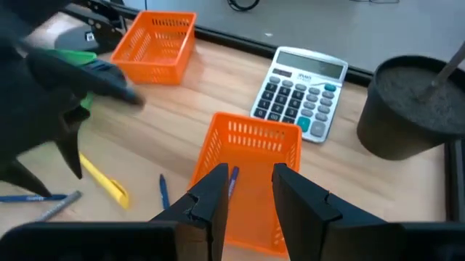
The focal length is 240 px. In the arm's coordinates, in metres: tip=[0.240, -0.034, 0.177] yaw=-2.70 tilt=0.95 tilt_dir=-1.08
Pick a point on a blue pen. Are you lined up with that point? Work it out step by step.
Blue pen: at (163, 189)
Where the gripper would land if lowered straight down: (252, 242)
Error right in the picture ≈ -0.111 m
Error up in the picture ≈ 0.064 m
Picture right, in the arm's axes = (cos(yaw), sin(yaw)) = (cos(-2.70), sin(-2.70)) = (-0.904, -0.427)
Picture up, in the arm's axes = (-sin(yaw), cos(yaw)) = (0.427, -0.904)
Move = error right × picture right + error up × picture up = -0.111 × (-0.904, -0.427) + 0.064 × (0.427, -0.904) = (0.128, -0.010) m
Target = tip + move = (0.240, -0.034) + (0.128, -0.010) = (0.368, -0.044) m
Distance to move = √(0.128² + (-0.010)²) = 0.128 m
Lined up (within 0.02 m)? 0.128 ≥ 0.02, so no
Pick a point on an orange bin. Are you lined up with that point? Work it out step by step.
Orange bin: at (251, 143)
Where the gripper would land if lowered straight down: (252, 242)
Error right in the picture ≈ 0.005 m
Error up in the picture ≈ 0.127 m
Picture right, in the arm's axes = (cos(yaw), sin(yaw)) = (cos(-2.70), sin(-2.70)) = (-0.904, -0.427)
Picture up, in the arm's axes = (-sin(yaw), cos(yaw)) = (0.427, -0.904)
Move = error right × picture right + error up × picture up = 0.005 × (-0.904, -0.427) + 0.127 × (0.427, -0.904) = (0.050, -0.117) m
Target = tip + move = (0.240, -0.034) + (0.050, -0.117) = (0.290, -0.151) m
Distance to move = √(0.050² + (-0.117)²) = 0.127 m
Lined up (within 0.02 m)? 0.127 ≥ 0.02, so no
